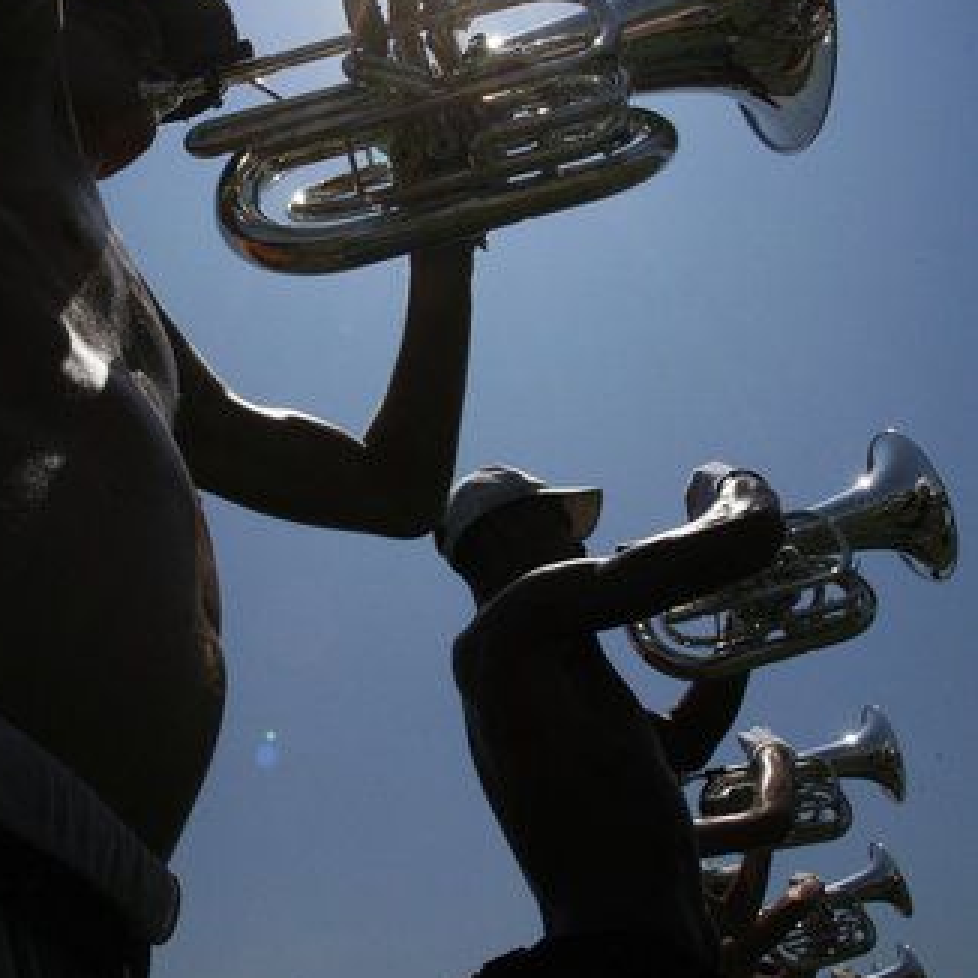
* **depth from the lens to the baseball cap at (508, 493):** 11.1ft
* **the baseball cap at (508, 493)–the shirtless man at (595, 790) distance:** 2.1ft
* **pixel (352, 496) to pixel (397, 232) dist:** 1.2ft
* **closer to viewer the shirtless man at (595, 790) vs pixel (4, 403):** Pixel (4, 403)
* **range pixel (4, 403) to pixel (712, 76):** 5.5ft
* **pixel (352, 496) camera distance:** 8.0ft
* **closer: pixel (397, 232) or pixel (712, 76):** Pixel (397, 232)
